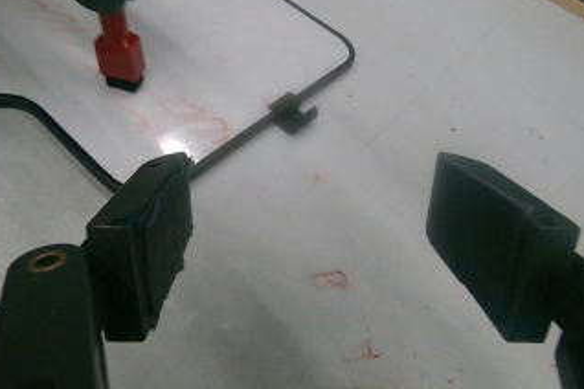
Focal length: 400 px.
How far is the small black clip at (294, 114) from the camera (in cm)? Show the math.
Real size ≈ 1.8 cm
Opposite edges: (281, 97), (304, 126)
Size in pixels = √((304 - 281)² + (126 - 97)²) = 37 px
Distance from the camera = focal length × real size / size in pixels = 400 × 1.8 / 37 = 19.5 cm
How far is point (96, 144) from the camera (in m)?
0.160
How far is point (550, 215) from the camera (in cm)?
7.0
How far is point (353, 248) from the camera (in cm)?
16.1
